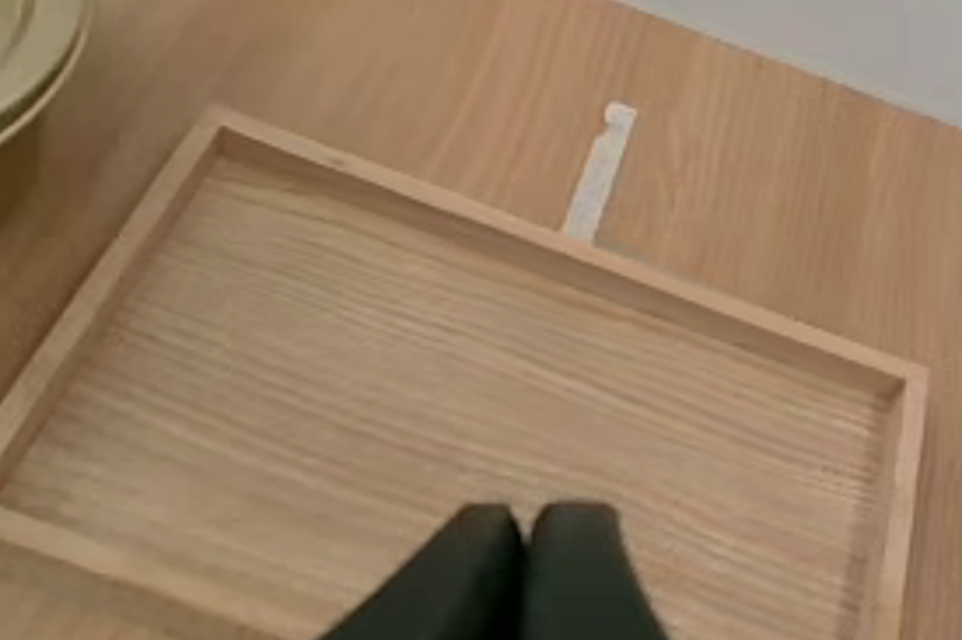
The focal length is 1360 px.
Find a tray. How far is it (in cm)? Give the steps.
Position in the image: (316, 354)
Opposite edges: (57, 321), (901, 620)
Apparent span = sqrt((901 - 57)^2 + (620 - 321)^2) = 895 px
Physical span: about 26.1 cm
Depth = focal length * physical span / apparent span = 1360 * 26.1 / 895 = 39.7 cm
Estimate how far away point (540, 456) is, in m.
0.421
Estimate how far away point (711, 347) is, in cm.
46.7
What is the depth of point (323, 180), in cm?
45.7
